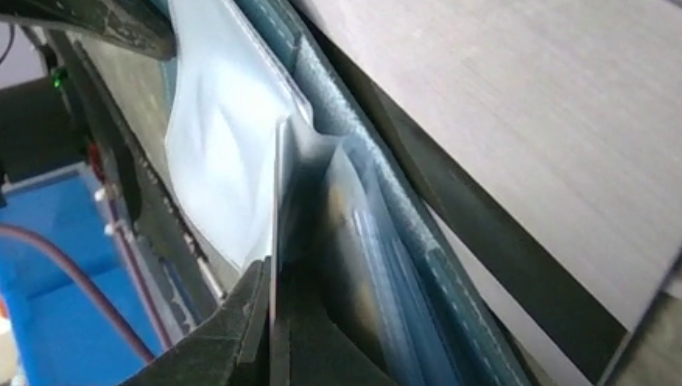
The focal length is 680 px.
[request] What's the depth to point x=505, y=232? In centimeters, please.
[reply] Roughly 9.3 centimeters from the viewpoint.
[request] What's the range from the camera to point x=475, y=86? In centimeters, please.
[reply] Looks like 8.7 centimeters.
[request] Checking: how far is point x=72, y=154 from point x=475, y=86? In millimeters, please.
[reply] About 396 millimeters.
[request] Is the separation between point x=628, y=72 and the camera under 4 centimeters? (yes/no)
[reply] No
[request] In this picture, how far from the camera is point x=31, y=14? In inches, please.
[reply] 6.9 inches.
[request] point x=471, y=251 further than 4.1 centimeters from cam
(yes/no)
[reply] Yes
